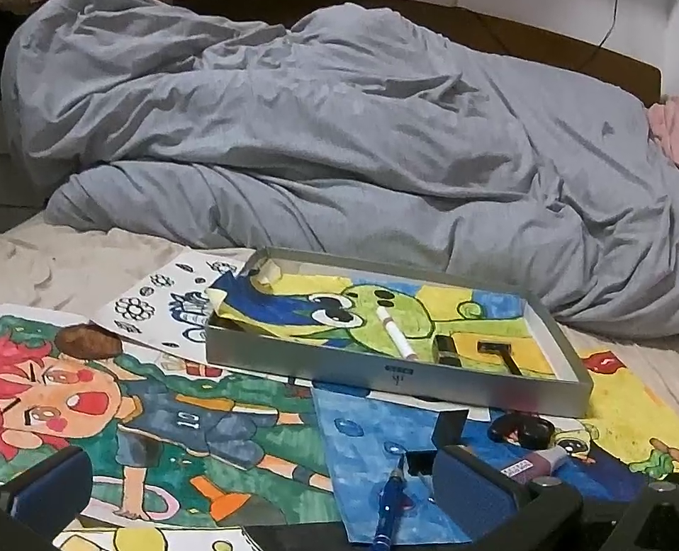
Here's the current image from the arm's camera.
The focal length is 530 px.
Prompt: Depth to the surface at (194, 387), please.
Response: around 40.9 centimetres

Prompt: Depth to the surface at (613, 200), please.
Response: around 68.8 centimetres

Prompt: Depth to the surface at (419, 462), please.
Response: around 35.3 centimetres

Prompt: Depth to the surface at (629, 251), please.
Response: around 63.5 centimetres

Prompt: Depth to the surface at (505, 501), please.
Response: around 10.2 centimetres

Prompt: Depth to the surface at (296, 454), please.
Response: around 35.2 centimetres

